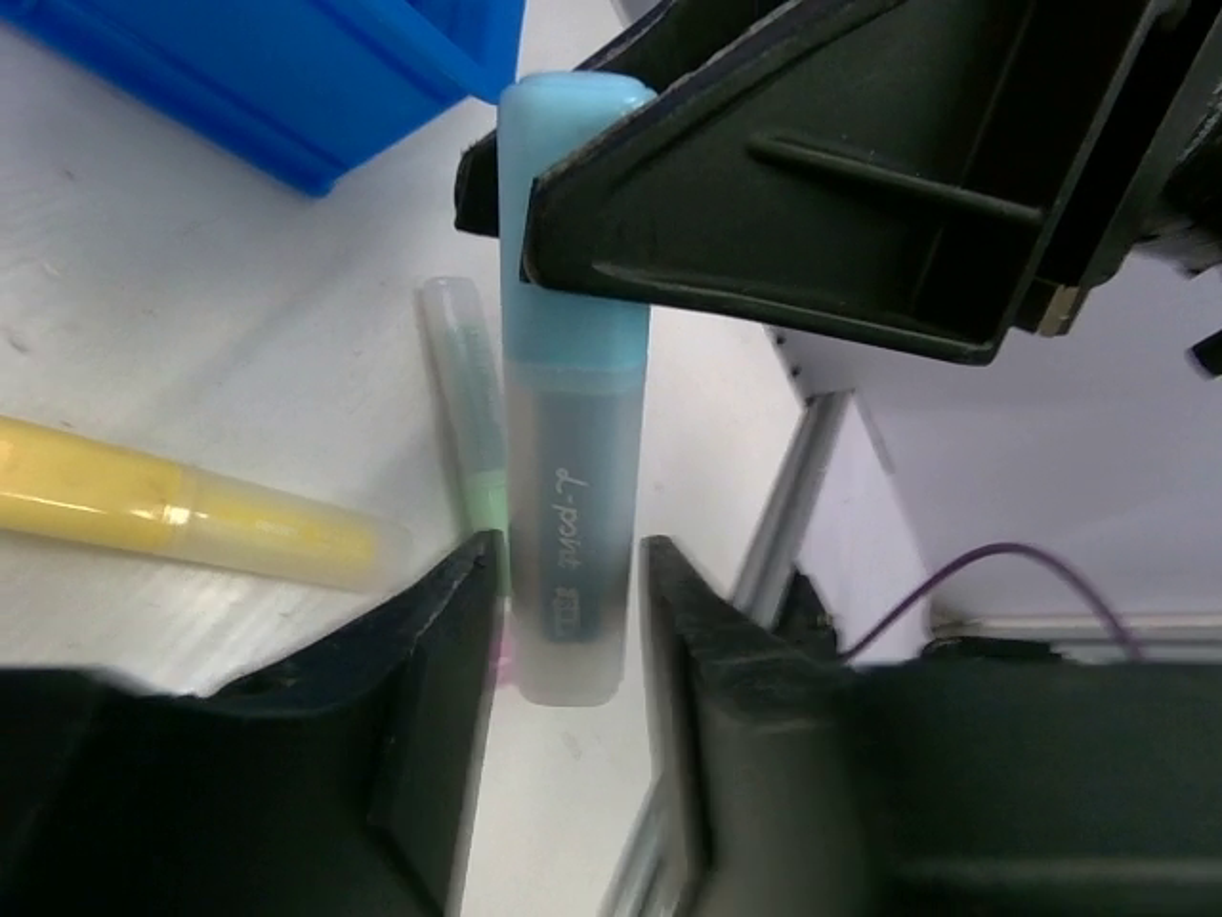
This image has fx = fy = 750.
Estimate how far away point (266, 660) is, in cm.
21.4
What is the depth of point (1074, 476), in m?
0.583
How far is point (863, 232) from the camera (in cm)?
11.7
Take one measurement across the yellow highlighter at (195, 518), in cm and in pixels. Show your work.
Actual size ≈ 2.3 cm
Endpoints: (185, 560), (208, 472)
Size in pixels = √((208 - 185)² + (560 - 472)²) = 91 px
